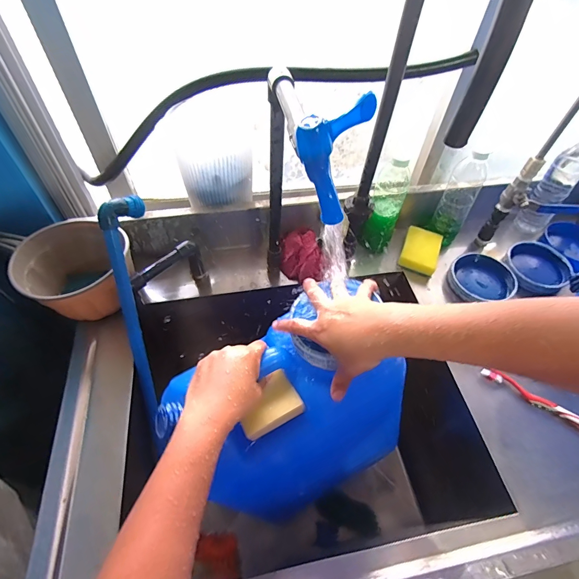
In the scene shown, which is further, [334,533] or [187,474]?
[334,533]

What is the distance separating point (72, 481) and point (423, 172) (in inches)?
32.81

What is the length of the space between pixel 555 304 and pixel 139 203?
0.53 m

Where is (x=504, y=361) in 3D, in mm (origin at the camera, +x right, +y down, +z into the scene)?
(177, 60, 284)

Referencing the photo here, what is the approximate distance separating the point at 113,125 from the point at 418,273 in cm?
63.9

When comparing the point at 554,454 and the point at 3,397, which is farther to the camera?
the point at 3,397

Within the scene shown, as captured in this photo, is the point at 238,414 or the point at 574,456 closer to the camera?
the point at 238,414

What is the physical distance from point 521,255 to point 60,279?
0.91 metres

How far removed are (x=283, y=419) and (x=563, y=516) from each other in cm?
40.4

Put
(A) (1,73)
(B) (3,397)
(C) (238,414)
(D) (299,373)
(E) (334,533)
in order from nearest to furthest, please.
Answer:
(C) (238,414) < (D) (299,373) < (A) (1,73) < (B) (3,397) < (E) (334,533)

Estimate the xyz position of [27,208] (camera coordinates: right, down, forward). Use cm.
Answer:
(-44.8, -13.9, 58.7)

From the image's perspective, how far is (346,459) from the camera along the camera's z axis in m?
0.58

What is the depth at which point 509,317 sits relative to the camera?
0.27 m

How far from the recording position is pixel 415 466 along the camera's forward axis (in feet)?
2.49

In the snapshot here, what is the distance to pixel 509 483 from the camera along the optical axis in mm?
478

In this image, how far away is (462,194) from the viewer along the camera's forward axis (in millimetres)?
668

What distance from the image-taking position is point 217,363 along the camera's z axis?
1.273ft

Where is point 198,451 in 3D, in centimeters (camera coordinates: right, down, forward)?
(-8.5, 15.1, 32.0)

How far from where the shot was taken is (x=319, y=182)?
29.8 cm

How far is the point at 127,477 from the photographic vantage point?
477mm

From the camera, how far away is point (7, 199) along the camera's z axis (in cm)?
56.9

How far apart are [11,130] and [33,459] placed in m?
0.56

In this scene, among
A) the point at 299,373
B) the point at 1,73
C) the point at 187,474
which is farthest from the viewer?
the point at 1,73
